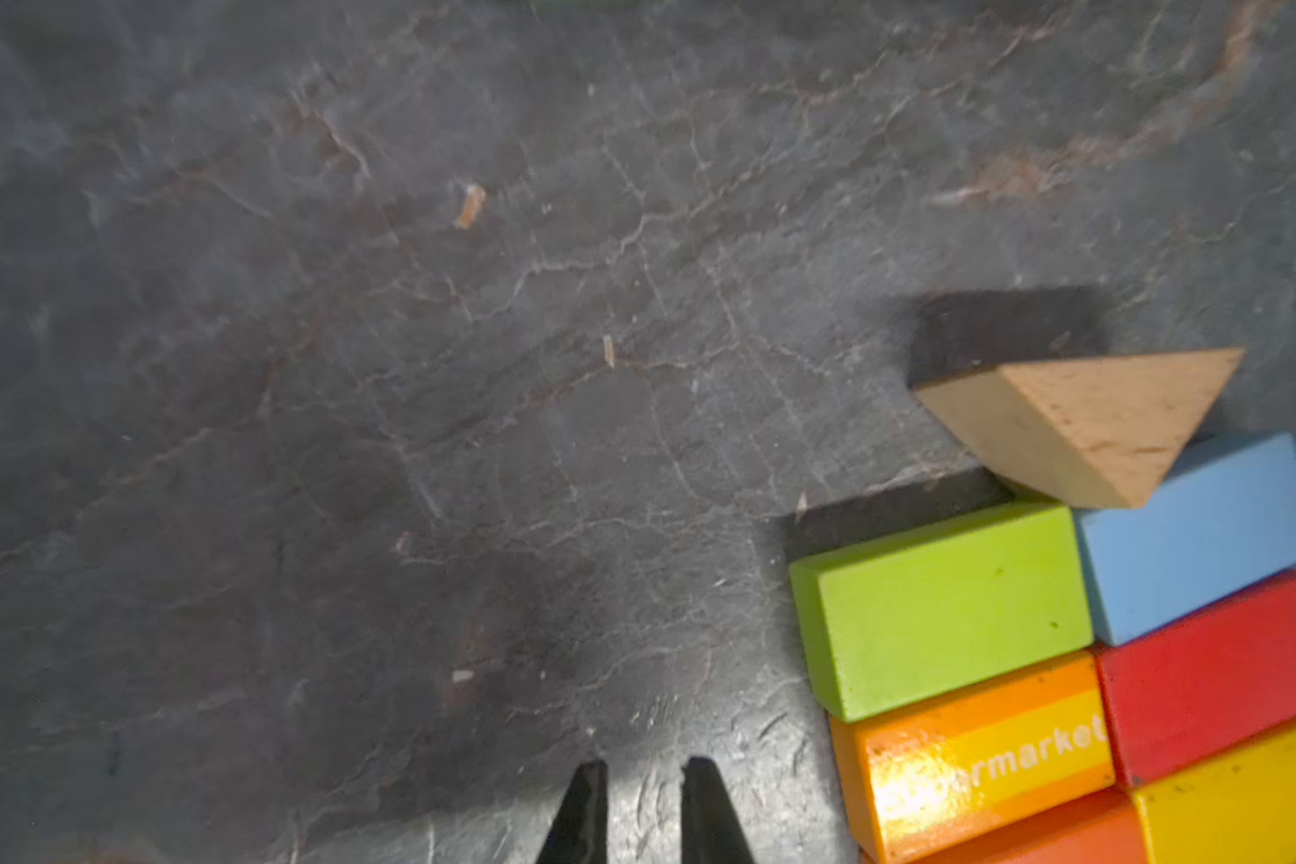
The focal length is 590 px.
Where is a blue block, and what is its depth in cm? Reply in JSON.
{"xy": [1220, 529], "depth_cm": 13.6}
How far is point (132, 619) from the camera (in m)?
0.11
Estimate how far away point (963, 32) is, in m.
0.14
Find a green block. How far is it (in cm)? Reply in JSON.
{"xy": [933, 607], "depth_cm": 12.3}
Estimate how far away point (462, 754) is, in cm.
12.1
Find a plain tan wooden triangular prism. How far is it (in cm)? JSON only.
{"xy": [1080, 428], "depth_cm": 11.4}
